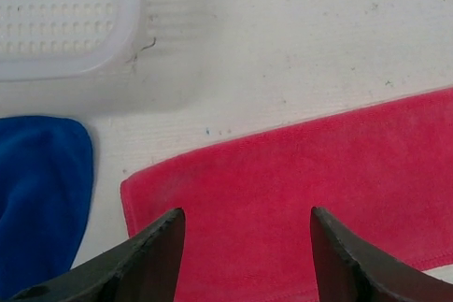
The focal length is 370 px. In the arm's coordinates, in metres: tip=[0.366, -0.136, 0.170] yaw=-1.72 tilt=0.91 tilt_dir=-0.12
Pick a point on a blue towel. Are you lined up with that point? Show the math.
Blue towel: at (29, 169)
Where the gripper would land if lowered vertically: (261, 194)
Error right in the image ≈ -0.184 m
Error up in the image ≈ 0.019 m
Image right, in the arm's axes = (cos(yaw), sin(yaw)) = (cos(-1.72), sin(-1.72)) = (-0.149, -0.989)
Image up, in the arm's axes = (-sin(yaw), cos(yaw)) = (0.989, -0.149)
Move = error right · image right + error up · image up = -0.184 · (-0.149, -0.989) + 0.019 · (0.989, -0.149) = (0.046, 0.179) m
Target = tip + move = (0.366, -0.136) + (0.046, 0.179) = (0.412, 0.043) m
Distance to move = √(0.046² + 0.179²) = 0.185 m
Lined up (within 0.02 m)? 0.185 ≥ 0.02, so no
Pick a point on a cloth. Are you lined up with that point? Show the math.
Cloth: at (444, 177)
Where the gripper would land if lowered vertically: (261, 194)
Error right in the image ≈ 0.151 m
Error up in the image ≈ 0.016 m
Image right, in the arm's axes = (cos(yaw), sin(yaw)) = (cos(-1.72), sin(-1.72)) = (-0.149, -0.989)
Image up, in the arm's axes = (-sin(yaw), cos(yaw)) = (0.989, -0.149)
Move = error right · image right + error up · image up = 0.151 · (-0.149, -0.989) + 0.016 · (0.989, -0.149) = (-0.007, -0.152) m
Target = tip + move = (0.366, -0.136) + (-0.007, -0.152) = (0.359, -0.288) m
Distance to move = √((-0.007)² + (-0.152)²) = 0.152 m
Lined up (within 0.02 m)? 0.152 ≥ 0.02, so no
